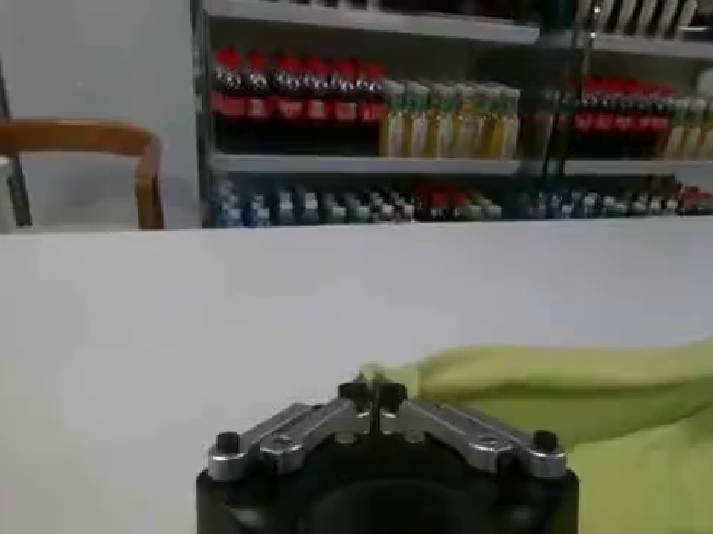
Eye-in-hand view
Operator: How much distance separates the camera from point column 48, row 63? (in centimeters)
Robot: 151 cm
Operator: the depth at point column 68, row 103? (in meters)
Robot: 1.56 m
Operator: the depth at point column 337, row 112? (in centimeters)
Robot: 125 cm
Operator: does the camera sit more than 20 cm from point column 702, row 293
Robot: yes
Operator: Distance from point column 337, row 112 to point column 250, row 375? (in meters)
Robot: 1.06 m
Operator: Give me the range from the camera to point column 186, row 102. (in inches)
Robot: 65 in
